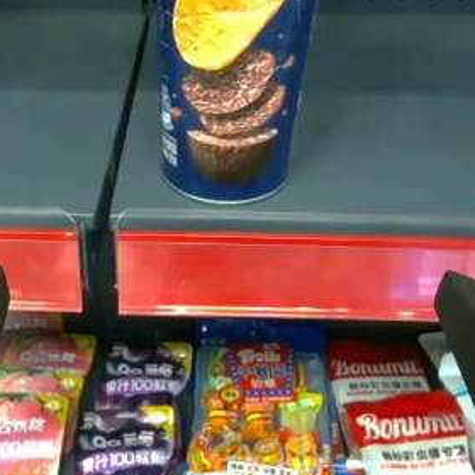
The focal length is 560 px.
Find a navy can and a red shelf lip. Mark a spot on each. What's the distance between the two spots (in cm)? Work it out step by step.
Navy can: pixel (231, 39), depth ≈ 21.7 cm
Red shelf lip: pixel (190, 272), depth ≈ 26.2 cm
Difference across the image ≈ 8.9 cm
Depth difference = 26.2 - 21.7 = 4.5 cm
Straight-line distance = √(difference across the image² + depth difference²) = √(8.9² + 4.5²) = 10.0 cm
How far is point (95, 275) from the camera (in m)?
0.275
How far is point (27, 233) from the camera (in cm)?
26.3
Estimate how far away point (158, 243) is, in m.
0.258
